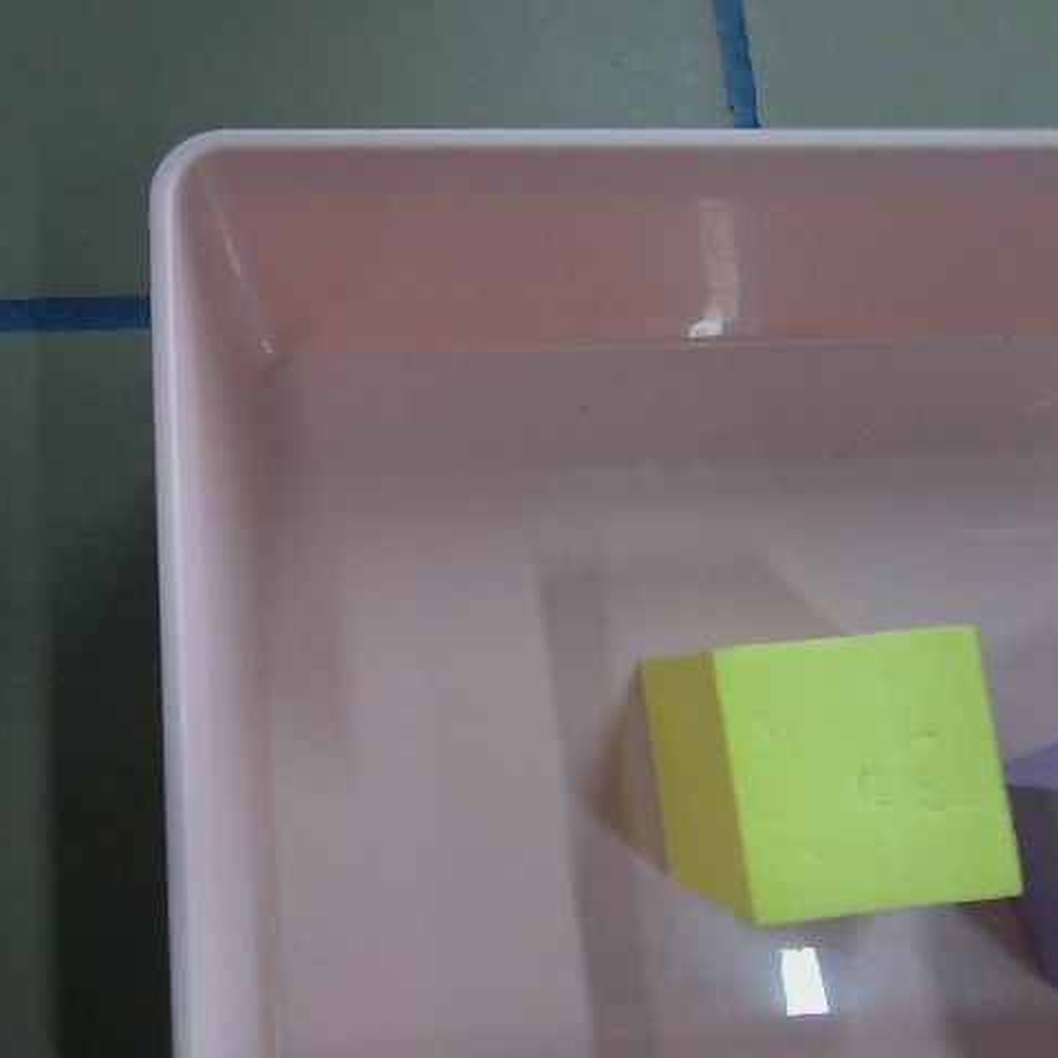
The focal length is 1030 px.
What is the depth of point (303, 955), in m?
0.274
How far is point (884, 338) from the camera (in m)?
0.315
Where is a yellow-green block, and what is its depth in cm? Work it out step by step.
Position in the image: (834, 774)
Opposite edges: (661, 796), (998, 756)
Size in pixels = sqrt((998 - 661)^2 + (796 - 756)^2) = 339 px
True size: about 8.2 cm
Depth = focal length * true size / size in pixels = 1030 * 8.2 / 339 = 24.9 cm
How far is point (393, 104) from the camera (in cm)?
31.9
